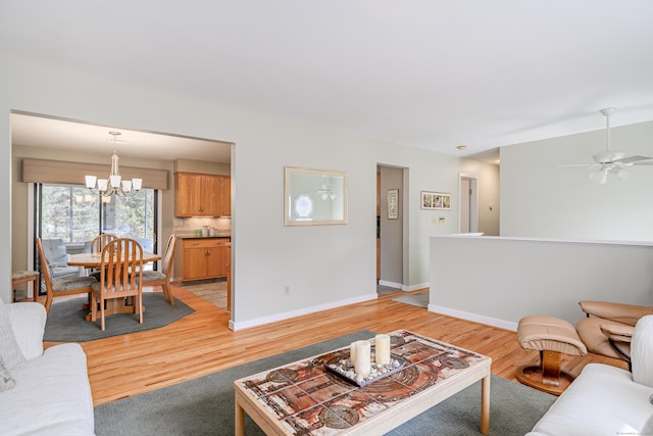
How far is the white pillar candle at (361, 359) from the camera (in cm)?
166.9
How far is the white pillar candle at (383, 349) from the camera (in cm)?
178.5
